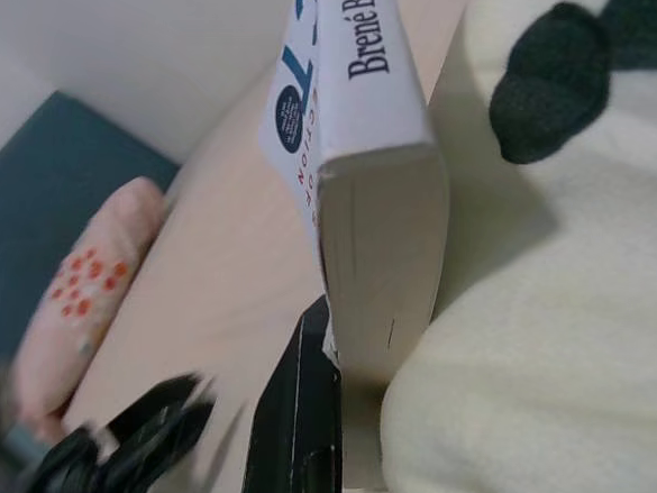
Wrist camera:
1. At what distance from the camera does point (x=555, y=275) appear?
6.0 centimeters
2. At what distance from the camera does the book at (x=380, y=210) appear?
5.5 centimeters
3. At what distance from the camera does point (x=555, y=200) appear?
6.3 centimeters
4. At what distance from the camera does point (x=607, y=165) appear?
6.1 centimeters
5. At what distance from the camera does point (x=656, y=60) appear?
6.0 centimeters
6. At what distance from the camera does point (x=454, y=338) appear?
6.5 centimeters
